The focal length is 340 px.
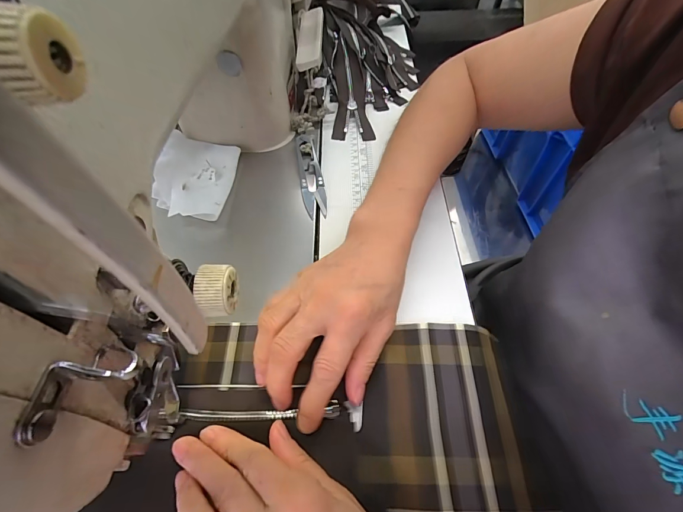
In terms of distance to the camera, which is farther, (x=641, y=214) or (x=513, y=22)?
(x=513, y=22)

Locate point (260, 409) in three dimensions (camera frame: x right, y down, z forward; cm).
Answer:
(-5.2, 9.9, 21.8)

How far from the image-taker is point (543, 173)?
570mm

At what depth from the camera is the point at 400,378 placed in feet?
0.750

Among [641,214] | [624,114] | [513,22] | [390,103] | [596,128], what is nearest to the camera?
[641,214]

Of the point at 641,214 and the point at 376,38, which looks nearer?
the point at 641,214

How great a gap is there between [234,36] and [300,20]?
14.7cm

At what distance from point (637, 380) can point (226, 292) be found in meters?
0.207

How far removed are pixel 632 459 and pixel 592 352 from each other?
53mm

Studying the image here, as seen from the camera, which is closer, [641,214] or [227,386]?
[641,214]

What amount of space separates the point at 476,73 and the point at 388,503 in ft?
1.102

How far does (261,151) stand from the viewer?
355 mm

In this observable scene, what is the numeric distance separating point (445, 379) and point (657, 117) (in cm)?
19.9

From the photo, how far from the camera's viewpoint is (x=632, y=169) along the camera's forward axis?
194 millimetres

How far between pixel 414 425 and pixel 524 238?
529 mm

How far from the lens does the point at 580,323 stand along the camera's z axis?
0.672ft

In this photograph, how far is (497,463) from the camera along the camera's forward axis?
0.667 ft

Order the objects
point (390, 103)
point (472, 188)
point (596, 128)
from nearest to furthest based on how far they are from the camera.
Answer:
point (596, 128) → point (390, 103) → point (472, 188)

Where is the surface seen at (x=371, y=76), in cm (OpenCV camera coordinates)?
(3.7, -21.9, 41.3)

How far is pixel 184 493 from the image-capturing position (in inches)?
7.13

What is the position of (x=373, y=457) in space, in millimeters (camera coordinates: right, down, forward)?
(20, 122, 205)

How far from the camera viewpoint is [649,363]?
17.5cm

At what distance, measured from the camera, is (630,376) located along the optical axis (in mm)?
177
